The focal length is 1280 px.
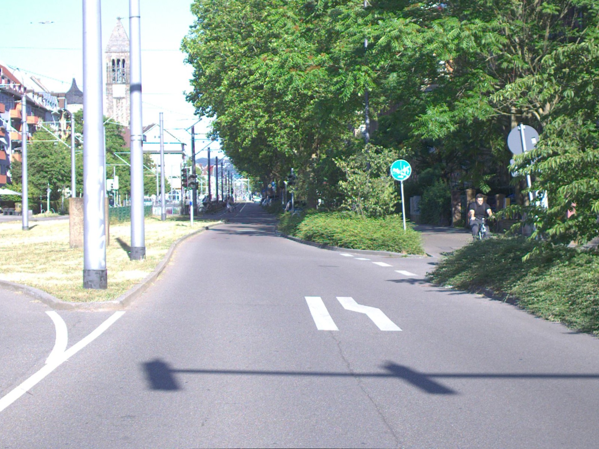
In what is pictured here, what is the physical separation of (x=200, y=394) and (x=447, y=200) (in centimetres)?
5448

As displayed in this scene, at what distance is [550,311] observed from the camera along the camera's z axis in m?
17.2

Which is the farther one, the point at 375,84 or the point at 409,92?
the point at 375,84

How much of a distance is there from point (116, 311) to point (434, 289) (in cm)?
744

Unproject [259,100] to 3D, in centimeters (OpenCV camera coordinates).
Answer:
(-223, -683, 7117)

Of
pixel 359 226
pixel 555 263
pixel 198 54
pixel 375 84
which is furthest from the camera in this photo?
pixel 198 54

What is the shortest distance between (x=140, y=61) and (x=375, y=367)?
62.0 feet

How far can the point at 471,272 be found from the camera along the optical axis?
76.7 feet

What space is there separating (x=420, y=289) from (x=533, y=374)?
417 inches

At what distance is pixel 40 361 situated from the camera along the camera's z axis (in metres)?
12.3

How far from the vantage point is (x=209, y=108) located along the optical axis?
77674 millimetres

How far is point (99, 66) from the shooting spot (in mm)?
20037

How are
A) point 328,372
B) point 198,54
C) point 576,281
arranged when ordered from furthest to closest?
point 198,54 → point 576,281 → point 328,372

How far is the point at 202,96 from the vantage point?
250 feet

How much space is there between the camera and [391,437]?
8.72 meters

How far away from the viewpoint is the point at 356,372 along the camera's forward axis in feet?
38.9

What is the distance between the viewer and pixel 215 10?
7592 centimetres

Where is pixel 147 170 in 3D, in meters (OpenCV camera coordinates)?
(-3.57, -1.27, 30.05)

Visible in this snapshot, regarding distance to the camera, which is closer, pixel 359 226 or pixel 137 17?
pixel 137 17

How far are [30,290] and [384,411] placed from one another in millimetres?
12289

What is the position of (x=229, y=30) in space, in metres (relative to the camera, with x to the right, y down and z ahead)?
(-3.95, -10.91, 72.37)

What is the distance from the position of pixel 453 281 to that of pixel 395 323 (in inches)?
308

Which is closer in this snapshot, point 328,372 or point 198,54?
point 328,372
